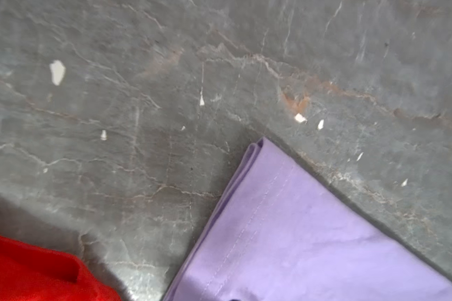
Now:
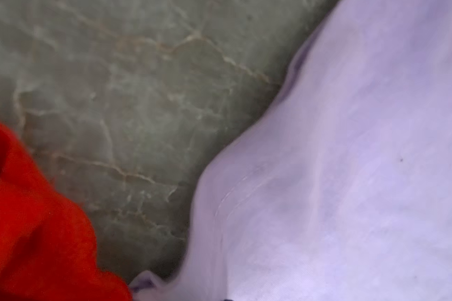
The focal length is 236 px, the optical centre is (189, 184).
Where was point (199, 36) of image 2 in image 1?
[165, 186]
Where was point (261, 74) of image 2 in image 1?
[207, 193]
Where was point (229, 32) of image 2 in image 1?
[181, 179]
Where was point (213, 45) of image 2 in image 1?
[174, 188]
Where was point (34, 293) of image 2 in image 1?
out of view
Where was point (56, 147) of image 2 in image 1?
[99, 258]
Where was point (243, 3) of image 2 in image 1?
[186, 163]
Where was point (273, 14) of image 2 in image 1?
[205, 162]
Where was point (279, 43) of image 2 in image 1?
[213, 175]
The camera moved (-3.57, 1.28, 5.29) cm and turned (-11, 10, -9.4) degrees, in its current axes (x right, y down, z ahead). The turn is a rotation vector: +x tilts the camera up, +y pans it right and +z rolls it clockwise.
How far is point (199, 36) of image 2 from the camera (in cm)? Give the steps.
Match in image 1: (165, 186)
Lens distortion: small, but non-square pixels can throw off triangulation
Depth by eye ≈ 6.8 cm
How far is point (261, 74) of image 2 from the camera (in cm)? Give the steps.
Match in image 1: (207, 193)
Lens distortion: small, but non-square pixels can throw off triangulation
Depth by eye ≈ 7.7 cm
